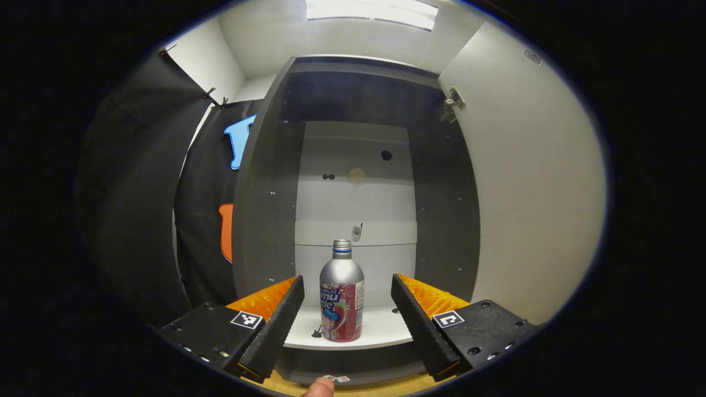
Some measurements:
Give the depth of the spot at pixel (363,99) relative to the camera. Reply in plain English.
From where the picture was taken, the spot at pixel (363,99) is about 38.6cm away.

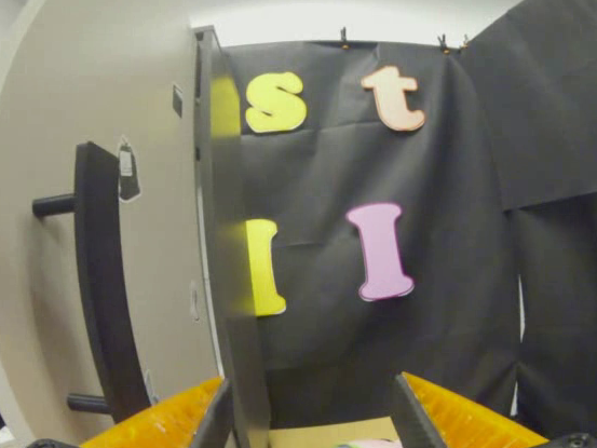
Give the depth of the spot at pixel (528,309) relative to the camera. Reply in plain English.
From where the picture was taken, the spot at pixel (528,309) is about 87.2cm away.

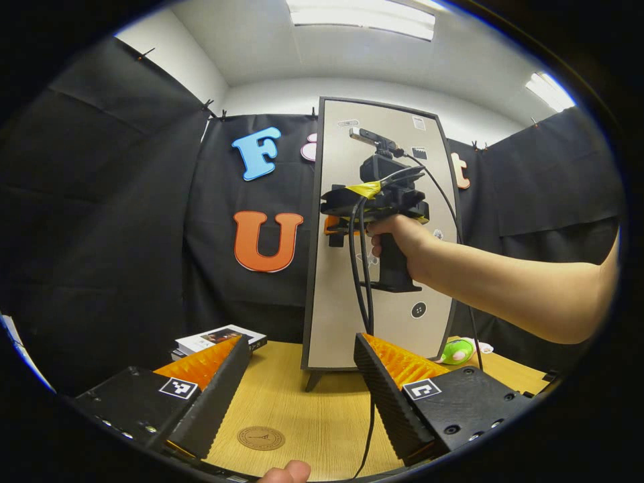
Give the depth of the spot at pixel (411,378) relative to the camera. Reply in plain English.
From where the picture was taken, the spot at pixel (411,378) is about 7.9cm away.

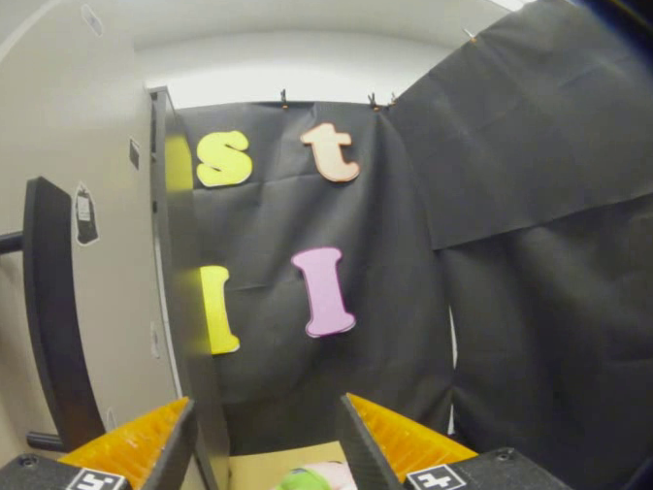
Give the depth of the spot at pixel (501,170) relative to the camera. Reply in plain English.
From where the picture was taken, the spot at pixel (501,170) is about 81.6cm away.

